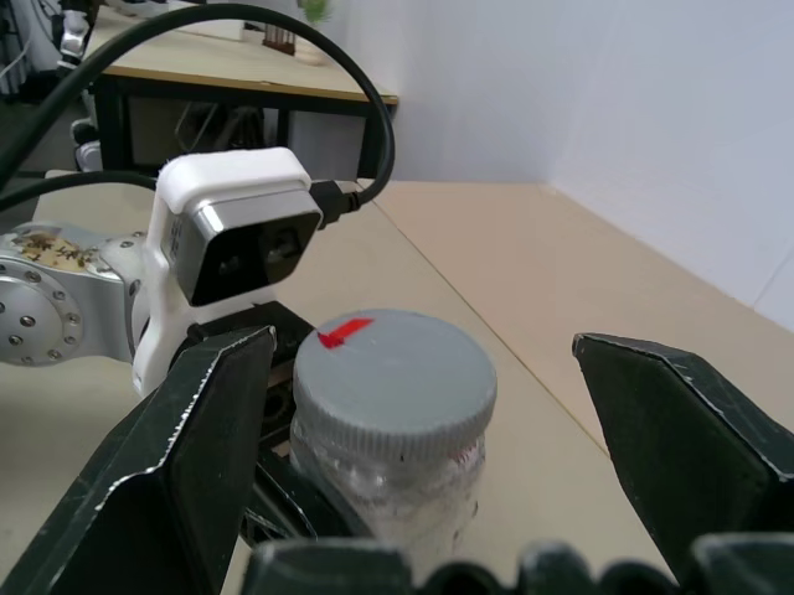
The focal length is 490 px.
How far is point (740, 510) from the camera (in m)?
0.061
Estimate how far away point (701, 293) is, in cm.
65.0
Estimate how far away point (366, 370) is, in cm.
11.2
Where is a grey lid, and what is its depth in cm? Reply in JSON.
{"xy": [401, 393], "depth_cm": 10.5}
